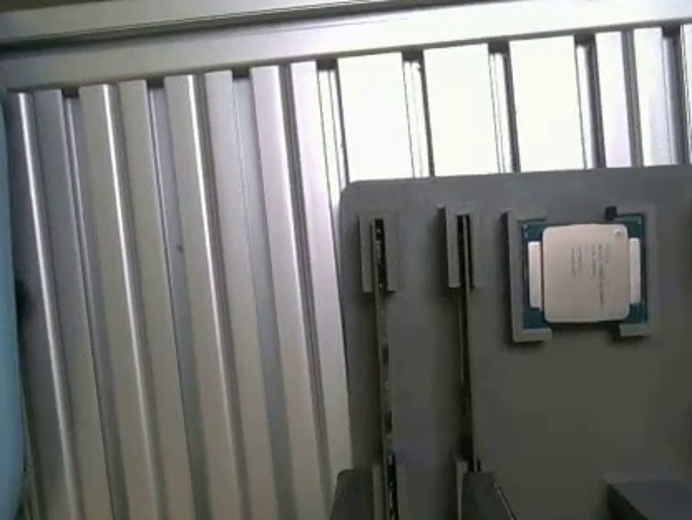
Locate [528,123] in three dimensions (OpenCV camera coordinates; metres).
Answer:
(0.084, -0.062, 0.304)

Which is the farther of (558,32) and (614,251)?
(558,32)

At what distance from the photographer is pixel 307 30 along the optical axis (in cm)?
31.0

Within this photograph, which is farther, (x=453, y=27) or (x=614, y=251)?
(x=453, y=27)

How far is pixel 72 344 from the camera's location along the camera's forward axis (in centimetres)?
31.0

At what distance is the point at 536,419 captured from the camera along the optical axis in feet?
0.961

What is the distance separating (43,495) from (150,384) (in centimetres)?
7.5

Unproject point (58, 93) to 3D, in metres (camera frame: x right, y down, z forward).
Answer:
(-0.134, -0.077, 0.313)

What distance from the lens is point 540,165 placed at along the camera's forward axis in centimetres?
30.3

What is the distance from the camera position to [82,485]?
306mm

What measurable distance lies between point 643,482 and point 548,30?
212 mm

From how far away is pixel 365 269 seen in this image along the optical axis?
0.277 metres

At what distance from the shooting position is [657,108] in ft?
0.993

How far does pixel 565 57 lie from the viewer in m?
0.305

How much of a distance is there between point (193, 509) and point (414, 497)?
10.5 centimetres

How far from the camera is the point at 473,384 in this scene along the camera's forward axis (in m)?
0.272

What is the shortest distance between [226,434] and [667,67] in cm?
26.9

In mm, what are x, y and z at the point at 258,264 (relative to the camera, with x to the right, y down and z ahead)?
(-41, 3, 310)

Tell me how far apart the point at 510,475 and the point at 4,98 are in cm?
29.4

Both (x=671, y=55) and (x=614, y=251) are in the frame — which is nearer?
(x=614, y=251)

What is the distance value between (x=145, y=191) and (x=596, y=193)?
8.18 inches
